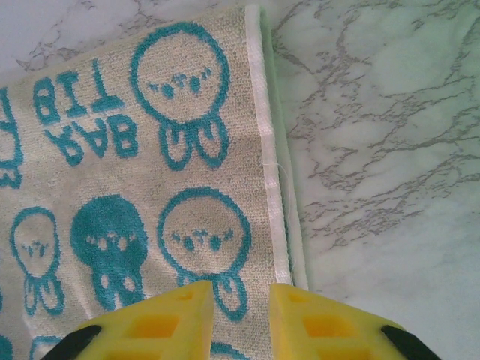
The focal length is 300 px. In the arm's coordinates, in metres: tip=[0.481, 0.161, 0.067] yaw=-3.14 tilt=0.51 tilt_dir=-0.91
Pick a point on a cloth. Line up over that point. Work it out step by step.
Cloth: pixel (140, 191)
Where the gripper would land: (275, 255)
Gap right in the picture ≈ -0.076 m
Gap up in the picture ≈ 0.028 m
Picture right, in the arm's axes = (cos(yaw), sin(yaw)) = (cos(-3.14), sin(-3.14)) = (-1.000, -0.002)
Picture up, in the arm's axes = (-sin(yaw), cos(yaw)) = (0.002, -1.000)
Move = gap right × picture right + gap up × picture up = -0.076 × (-1.000, -0.002) + 0.028 × (0.002, -1.000) = (0.076, -0.028) m
Target = tip + move = (0.481, 0.161) + (0.076, -0.028) = (0.557, 0.133) m
Length of the move = √(0.076² + (-0.028)²) = 0.081 m
Lined up before the move (within 0.02 m)? 0.081 ≥ 0.02, so no
